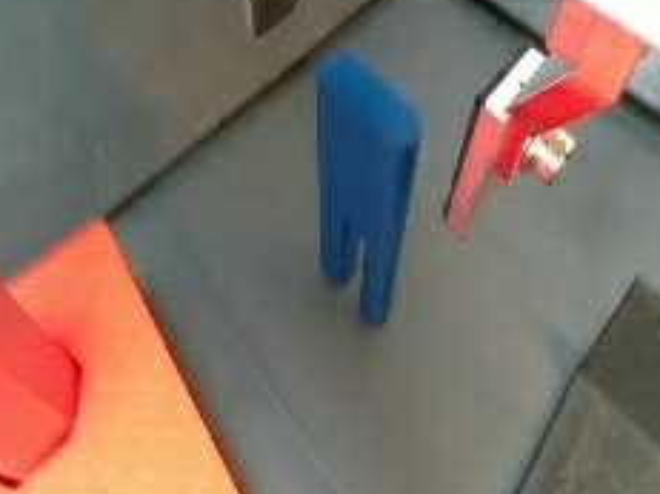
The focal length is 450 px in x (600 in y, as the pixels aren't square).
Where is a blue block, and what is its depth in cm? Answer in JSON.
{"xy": [370, 129], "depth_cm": 14.1}
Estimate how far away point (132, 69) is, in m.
0.239
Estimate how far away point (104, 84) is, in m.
0.233
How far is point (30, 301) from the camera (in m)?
0.166
